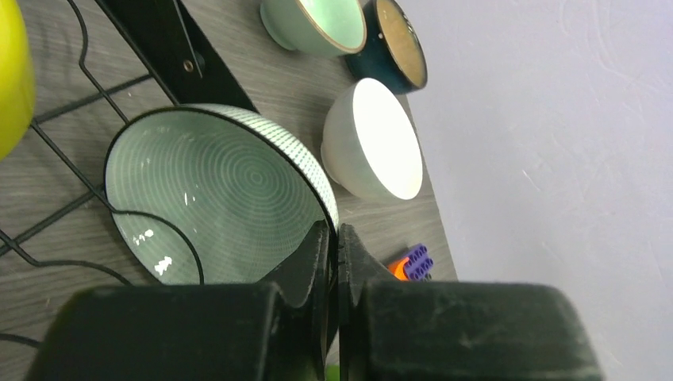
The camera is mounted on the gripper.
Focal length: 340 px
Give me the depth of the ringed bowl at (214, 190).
17.0 cm
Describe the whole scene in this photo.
A black gripper is at the rim of a pale grey-green bowl beside a black wire rack on a grey wood-grain surface. A white bowl, a light green one and a dark blue one with a tan inside stand nearby, along with a small orange and purple object. Part of something yellow shows at the left edge, and a plain pale grey surface fills the right side.
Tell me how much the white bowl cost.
I can't tell the white bowl's price from the photo.
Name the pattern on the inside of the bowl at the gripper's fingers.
Fine concentric rings
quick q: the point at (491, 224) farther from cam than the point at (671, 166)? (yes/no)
yes
